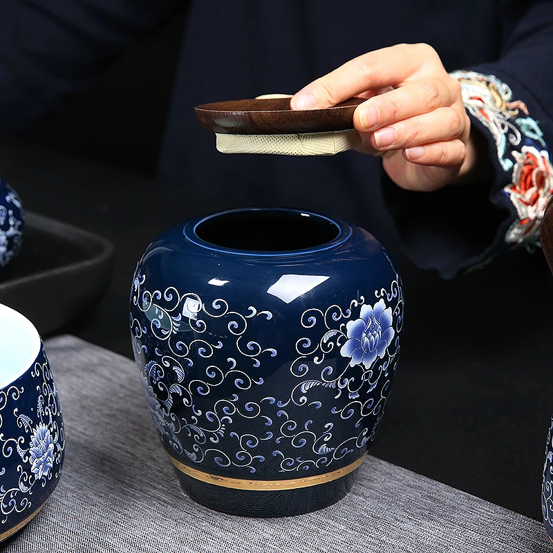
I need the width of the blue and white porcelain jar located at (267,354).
About 126 mm.
